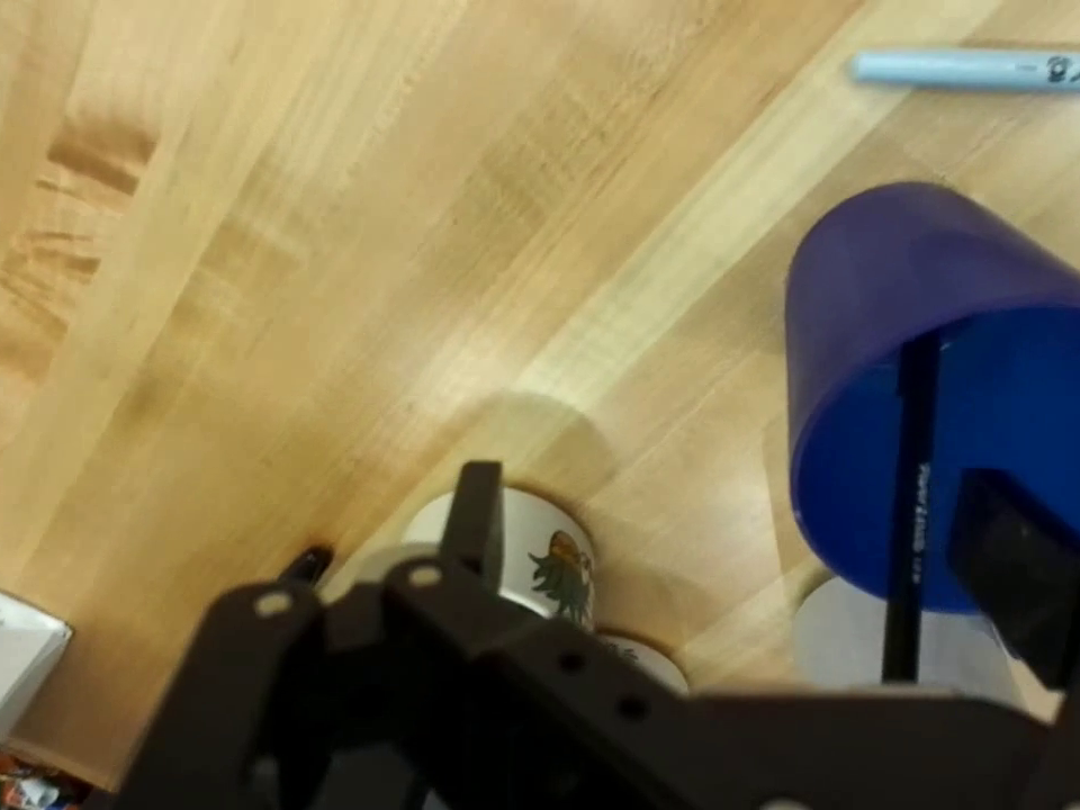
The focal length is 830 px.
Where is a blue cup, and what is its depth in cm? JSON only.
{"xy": [1077, 389], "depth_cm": 19.9}
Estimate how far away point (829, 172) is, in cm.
23.7
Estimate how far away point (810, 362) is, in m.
0.178
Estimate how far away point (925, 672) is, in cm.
25.7
